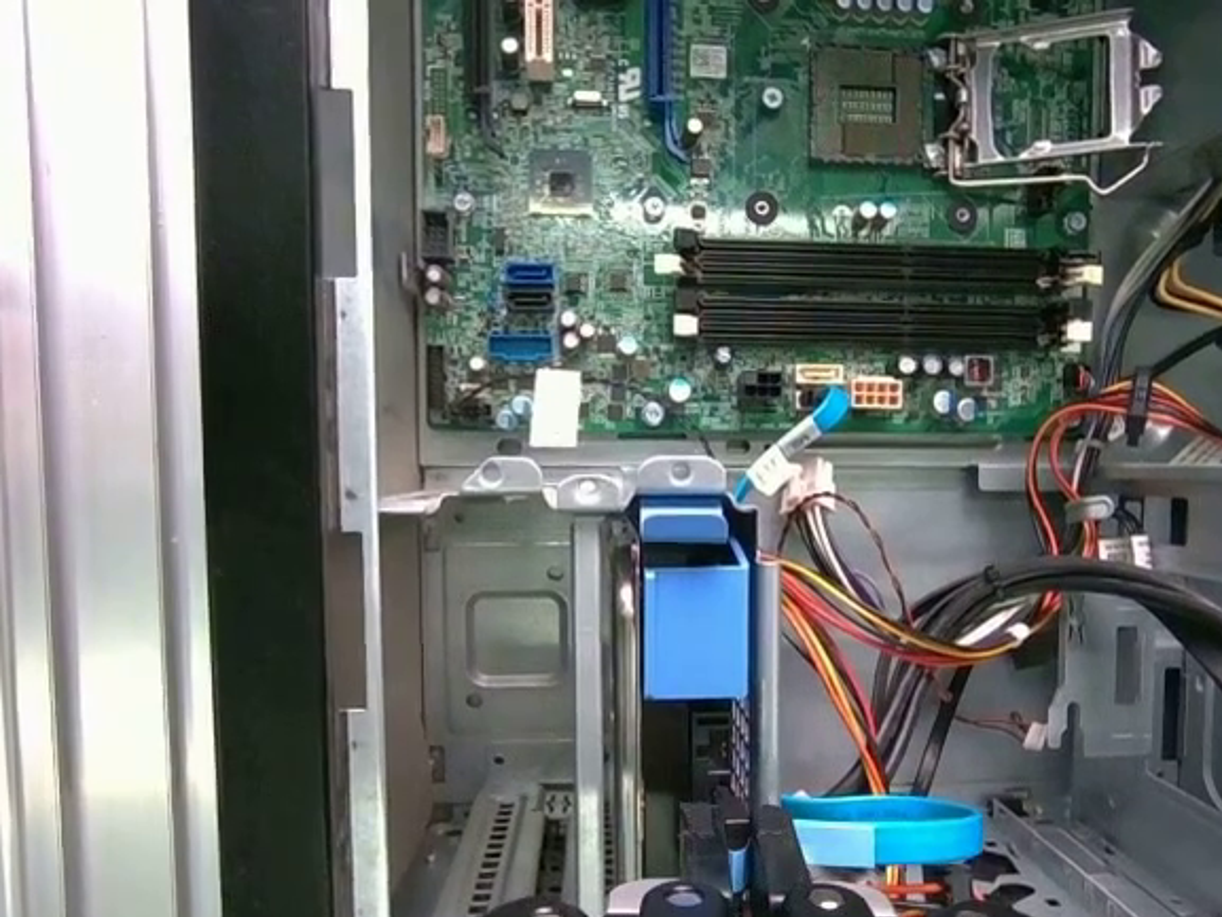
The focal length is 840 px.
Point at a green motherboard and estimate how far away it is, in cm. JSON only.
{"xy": [689, 206], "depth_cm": 29.9}
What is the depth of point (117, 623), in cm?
30.8
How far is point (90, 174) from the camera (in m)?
0.30
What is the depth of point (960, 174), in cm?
30.4
